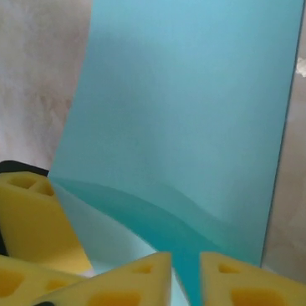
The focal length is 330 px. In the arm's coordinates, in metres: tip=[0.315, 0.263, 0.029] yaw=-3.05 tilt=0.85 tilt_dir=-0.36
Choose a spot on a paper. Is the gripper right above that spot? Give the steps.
Paper: pixel (193, 107)
Spot straight below the gripper: (229, 247)
Gap right in the picture ≈ -0.015 m
Gap up in the picture ≈ 0.046 m
Picture right, in the arm's axes = (cos(yaw), sin(yaw)) = (cos(-3.05), sin(-3.05)) = (-0.996, -0.091)
Picture up, in the arm's axes = (-sin(yaw), cos(yaw)) = (0.091, -0.996)
Move = gap right * picture right + gap up * picture up = -0.015 * (-0.996, -0.091) + 0.046 * (0.091, -0.996) = (0.019, -0.044) m
Goal = tip + move = (0.315, 0.263) + (0.019, -0.044) = (0.334, 0.219) m
Length of the move = sqrt(0.019^2 + (-0.044)^2) = 0.048 m
Lined up (within 0.02 m)? 0.048 >= 0.02, so no
